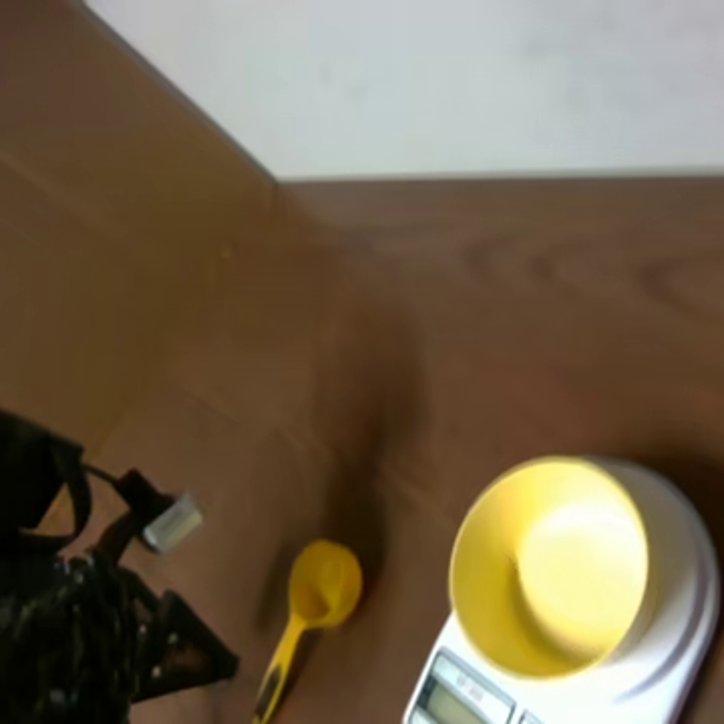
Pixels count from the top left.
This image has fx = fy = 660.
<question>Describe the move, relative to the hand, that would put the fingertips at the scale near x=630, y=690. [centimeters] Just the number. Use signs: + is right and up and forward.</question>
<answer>(+10.6, -23.3, +17.0)</answer>
